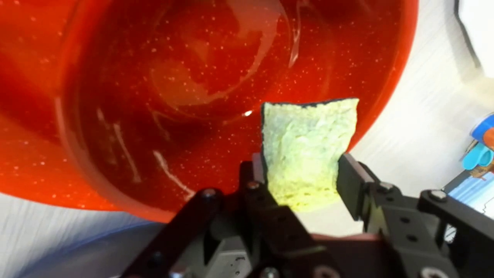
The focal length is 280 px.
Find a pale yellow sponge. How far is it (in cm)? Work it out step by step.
Location: (307, 130)
Endpoints: (310, 104), (310, 210)
Apparent span = 210 - 104 = 106 px
Physical span ≈ 6.3 cm
Distance = focal length · physical span / apparent span = 280 · 6.3 / 106 = 16.6 cm
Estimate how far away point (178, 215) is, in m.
0.11
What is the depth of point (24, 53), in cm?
12.5
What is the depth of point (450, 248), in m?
0.12
